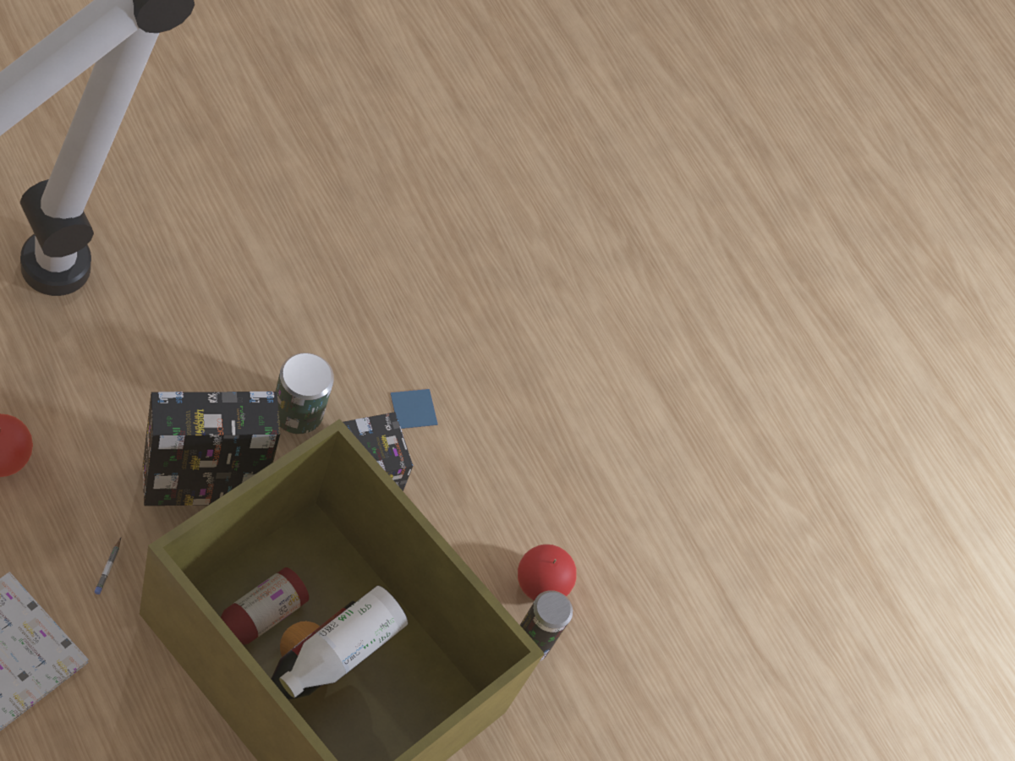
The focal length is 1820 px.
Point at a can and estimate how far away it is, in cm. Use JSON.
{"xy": [303, 392], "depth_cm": 246.7}
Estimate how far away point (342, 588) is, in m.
2.457
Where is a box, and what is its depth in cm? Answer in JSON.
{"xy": [206, 444], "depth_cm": 231.7}
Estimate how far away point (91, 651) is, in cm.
234.0
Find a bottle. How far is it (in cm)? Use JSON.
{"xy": [346, 641], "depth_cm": 222.7}
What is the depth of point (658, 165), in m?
2.942
